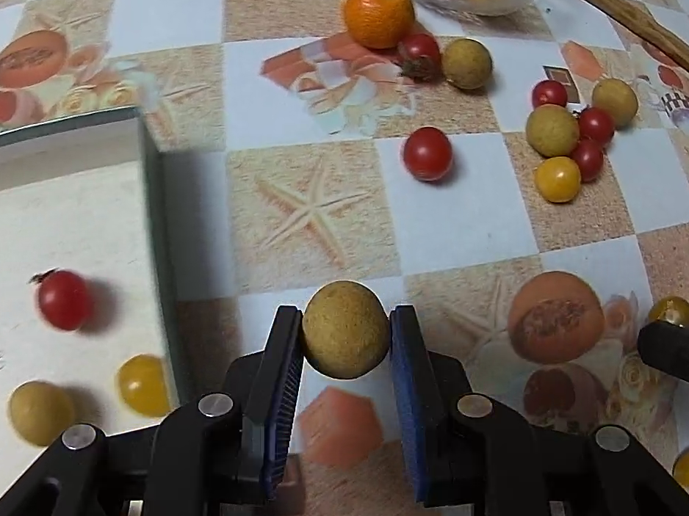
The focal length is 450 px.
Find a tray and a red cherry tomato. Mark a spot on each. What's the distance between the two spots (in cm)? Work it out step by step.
Tray: pixel (38, 202), depth: about 16.5 cm
Red cherry tomato: pixel (425, 150), depth: about 18.3 cm
Difference in the image plane: about 16.9 cm
Depth difference = 18.3 - 16.5 = 1.8 cm
Total distance = sqrt(difference in the image plane^2 + depth difference^2) = sqrt(16.9^2 + 1.8^2) = 17.0 cm
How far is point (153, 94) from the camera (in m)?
0.198
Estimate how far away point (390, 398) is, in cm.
16.0
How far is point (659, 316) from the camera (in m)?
0.149
